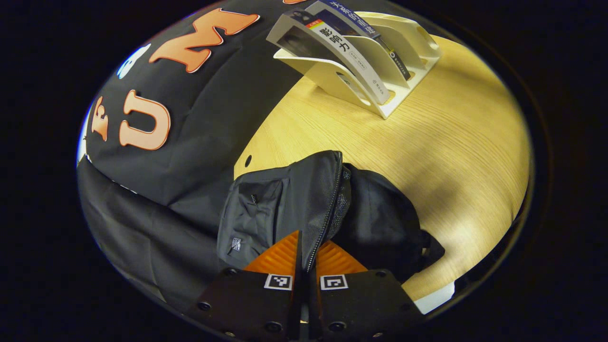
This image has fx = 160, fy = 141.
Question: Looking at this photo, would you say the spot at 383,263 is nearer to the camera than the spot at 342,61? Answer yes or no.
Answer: yes

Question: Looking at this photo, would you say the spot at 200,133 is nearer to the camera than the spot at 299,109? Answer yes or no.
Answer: no

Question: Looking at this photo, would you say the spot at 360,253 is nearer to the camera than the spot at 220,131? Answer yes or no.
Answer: yes

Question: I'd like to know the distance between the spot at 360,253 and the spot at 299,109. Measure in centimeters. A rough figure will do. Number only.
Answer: 43

